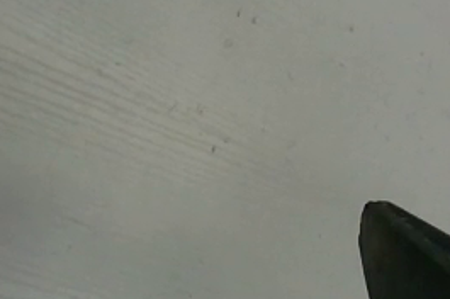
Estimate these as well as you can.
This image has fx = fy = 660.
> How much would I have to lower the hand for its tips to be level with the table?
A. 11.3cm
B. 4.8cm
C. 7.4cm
A. 11.3cm
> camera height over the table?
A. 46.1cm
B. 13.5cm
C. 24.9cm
C. 24.9cm
